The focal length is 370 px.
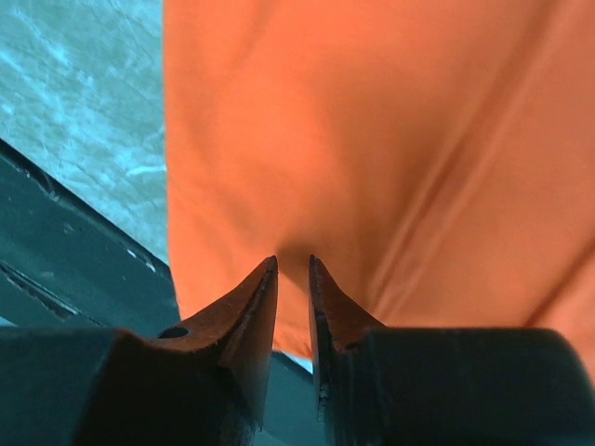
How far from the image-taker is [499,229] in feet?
0.441

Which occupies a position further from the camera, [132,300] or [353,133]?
[132,300]

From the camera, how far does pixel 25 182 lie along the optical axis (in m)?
0.159

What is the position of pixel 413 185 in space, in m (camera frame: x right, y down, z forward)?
(0.038, -0.013, 0.128)

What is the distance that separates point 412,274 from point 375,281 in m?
0.015

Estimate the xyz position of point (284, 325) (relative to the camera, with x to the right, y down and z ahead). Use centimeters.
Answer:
(-0.9, 4.9, 17.0)

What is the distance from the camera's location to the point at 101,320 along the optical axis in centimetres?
20.5

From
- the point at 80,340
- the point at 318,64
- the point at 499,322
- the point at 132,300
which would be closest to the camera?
the point at 80,340

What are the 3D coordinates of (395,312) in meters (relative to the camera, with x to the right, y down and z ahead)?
(0.041, 0.041, 0.163)

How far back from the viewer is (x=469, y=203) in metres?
0.130

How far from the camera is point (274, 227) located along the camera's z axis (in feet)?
0.472

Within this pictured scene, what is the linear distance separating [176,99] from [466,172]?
4.01 inches

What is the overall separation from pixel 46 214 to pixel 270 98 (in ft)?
0.408

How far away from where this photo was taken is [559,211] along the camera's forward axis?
126 millimetres

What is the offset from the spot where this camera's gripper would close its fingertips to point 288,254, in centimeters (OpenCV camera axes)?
(-0.1, -0.5, 0.1)

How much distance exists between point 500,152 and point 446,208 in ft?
0.085

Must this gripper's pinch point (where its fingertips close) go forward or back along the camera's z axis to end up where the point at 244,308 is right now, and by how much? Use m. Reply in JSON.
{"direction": "back", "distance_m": 0.059}

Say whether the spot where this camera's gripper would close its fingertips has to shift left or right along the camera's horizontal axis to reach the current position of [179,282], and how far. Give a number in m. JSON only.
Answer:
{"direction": "left", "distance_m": 0.053}

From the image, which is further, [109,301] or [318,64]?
[109,301]

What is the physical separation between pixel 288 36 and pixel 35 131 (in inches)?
4.34

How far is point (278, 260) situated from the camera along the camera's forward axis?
0.498 feet

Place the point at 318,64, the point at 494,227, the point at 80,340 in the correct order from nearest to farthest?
the point at 80,340, the point at 318,64, the point at 494,227

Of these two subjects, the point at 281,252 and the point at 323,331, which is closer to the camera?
the point at 323,331

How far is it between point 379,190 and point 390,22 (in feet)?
0.176

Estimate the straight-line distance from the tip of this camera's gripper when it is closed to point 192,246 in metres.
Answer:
0.045

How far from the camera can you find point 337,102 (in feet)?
0.384

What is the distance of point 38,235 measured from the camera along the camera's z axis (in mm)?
176
